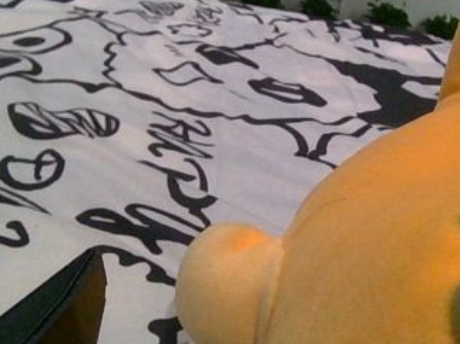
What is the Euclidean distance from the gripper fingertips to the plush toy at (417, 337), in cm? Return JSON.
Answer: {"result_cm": 2.3}
